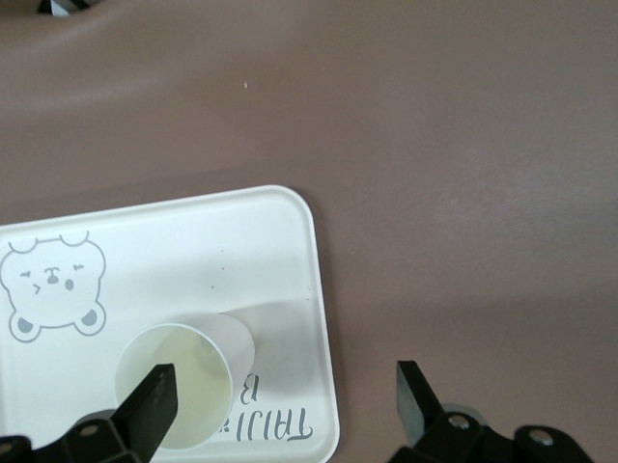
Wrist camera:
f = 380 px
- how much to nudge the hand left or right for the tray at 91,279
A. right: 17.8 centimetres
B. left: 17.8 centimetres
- B.
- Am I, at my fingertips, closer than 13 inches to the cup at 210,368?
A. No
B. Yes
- B.
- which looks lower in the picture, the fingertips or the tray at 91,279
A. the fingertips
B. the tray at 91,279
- A.
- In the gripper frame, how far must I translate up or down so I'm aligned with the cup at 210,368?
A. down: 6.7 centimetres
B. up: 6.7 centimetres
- A.
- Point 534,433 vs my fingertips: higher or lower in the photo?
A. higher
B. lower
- B.
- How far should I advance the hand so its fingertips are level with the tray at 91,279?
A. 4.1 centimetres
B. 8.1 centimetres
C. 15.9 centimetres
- C.
